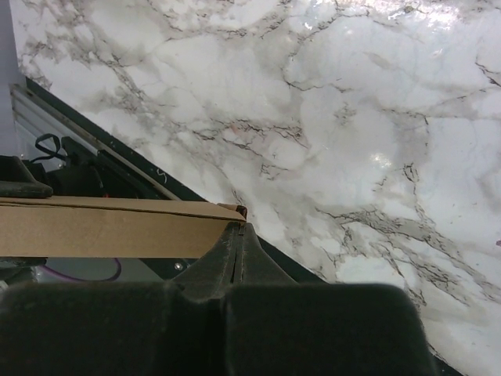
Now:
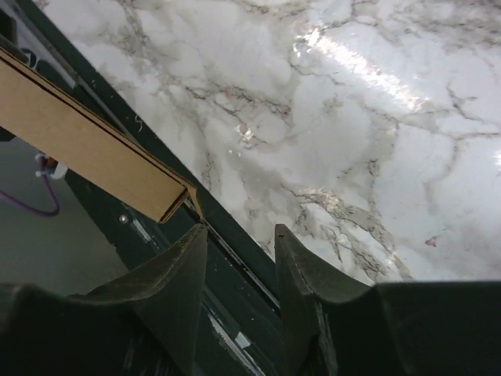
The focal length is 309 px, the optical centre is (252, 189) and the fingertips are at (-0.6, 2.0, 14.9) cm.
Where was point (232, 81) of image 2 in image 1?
[234, 114]
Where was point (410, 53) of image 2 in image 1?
[418, 34]
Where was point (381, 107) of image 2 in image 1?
[401, 105]
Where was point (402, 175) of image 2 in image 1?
[447, 174]
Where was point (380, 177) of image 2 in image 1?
[422, 181]
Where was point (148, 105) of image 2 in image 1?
[164, 156]
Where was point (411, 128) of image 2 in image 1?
[443, 120]
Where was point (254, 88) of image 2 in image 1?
[258, 117]
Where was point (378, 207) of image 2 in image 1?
[428, 214]
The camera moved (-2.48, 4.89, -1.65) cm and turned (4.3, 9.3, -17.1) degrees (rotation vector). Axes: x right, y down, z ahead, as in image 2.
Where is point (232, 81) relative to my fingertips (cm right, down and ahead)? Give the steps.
Match in image 1: (234, 114)
Lens distortion: small
Without the rotation = (234, 114) rotated by (-4.3, -9.3, 17.1) degrees = (204, 127)
Disparity in y = 127 - 81 = 46 px
Pixels from centre = 127 - 189 = -62 px
Depth = (focal length * move down - pixels from centre * move ahead) / disparity = (309 * 4.89 - (-62) * (-1.65)) / 46 = (1511.01 - 102.3) / 46 = 1408.71 / 46 = 30.6 cm
Right of the camera = (x - centre x) * depth / focal length = (232 - 252) * 30.6 / 309 = -2.0 cm
Down from the camera = (y - centre y) * depth / focal length = (81 - 189) * 30.6 / 309 = -10.7 cm
From the fingertips = (right, down, depth) - fingertips = (-2.0, -10.7, 30.6) - (-0.6, 2.0, 14.9) = (-1.4, -12.7, 15.7) cm
Between the fingers? no
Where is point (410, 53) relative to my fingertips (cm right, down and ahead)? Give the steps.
Match in image 1: (418, 34)
Lens distortion: small
Without the rotation = (418, 34) rotated by (-4.3, -9.3, 17.1) degrees = (385, 115)
Disparity in y = 115 - 53 = 62 px
Pixels from centre = 115 - 189 = -74 px
Depth = (focal length * move down - pixels from centre * move ahead) / disparity = (309 * 4.89 - (-74) * (-1.65)) / 62 = (1511.01 - 122.1) / 62 = 1388.91 / 62 = 22.4 cm
Right of the camera ≈ 11.6 cm
Down from the camera ≈ -10.0 cm
From the fingertips = (right, down, depth) - fingertips = (11.6, -10.0, 22.4) - (-0.6, 2.0, 14.9) = (12.2, -12.0, 7.5) cm
Between the fingers? no
